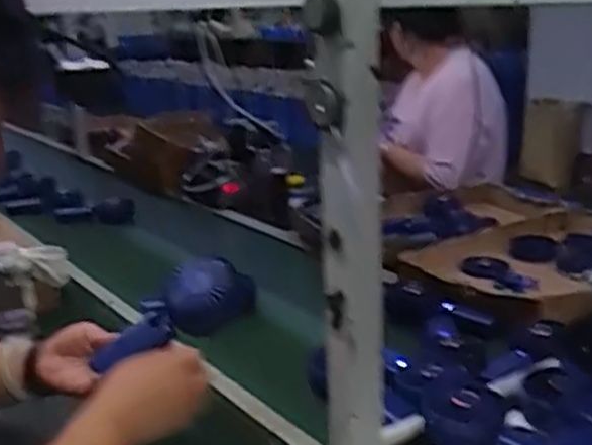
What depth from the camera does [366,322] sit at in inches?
29.57

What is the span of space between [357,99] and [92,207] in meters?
1.566

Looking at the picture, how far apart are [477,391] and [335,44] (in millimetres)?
411

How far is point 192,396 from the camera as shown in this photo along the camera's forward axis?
0.728 meters

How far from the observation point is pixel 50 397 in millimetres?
927

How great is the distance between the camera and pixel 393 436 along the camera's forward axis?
852 mm

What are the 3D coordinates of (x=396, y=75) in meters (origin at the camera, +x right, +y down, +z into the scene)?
(0.337, -0.491, 2.621)

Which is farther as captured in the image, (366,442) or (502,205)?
(502,205)

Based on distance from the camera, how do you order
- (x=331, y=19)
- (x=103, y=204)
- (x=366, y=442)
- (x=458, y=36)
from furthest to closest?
1. (x=458, y=36)
2. (x=103, y=204)
3. (x=366, y=442)
4. (x=331, y=19)

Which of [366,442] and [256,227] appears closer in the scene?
[366,442]

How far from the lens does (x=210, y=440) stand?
2.826 feet

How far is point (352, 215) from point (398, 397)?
0.321 metres

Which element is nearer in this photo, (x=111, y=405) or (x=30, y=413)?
(x=111, y=405)

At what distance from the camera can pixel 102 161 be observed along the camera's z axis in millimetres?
2893

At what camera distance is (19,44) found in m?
0.662

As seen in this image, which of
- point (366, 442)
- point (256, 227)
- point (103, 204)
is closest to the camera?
point (366, 442)

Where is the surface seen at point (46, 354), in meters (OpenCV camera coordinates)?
(-0.281, 0.149, 0.879)

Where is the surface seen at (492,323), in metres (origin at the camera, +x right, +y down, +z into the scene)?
(0.307, 0.158, 1.218)

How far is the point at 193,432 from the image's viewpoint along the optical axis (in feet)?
2.827

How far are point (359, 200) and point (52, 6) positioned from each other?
977 mm

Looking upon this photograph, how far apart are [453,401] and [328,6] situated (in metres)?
0.437

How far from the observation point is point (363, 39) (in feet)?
2.209

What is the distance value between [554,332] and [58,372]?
65.0cm
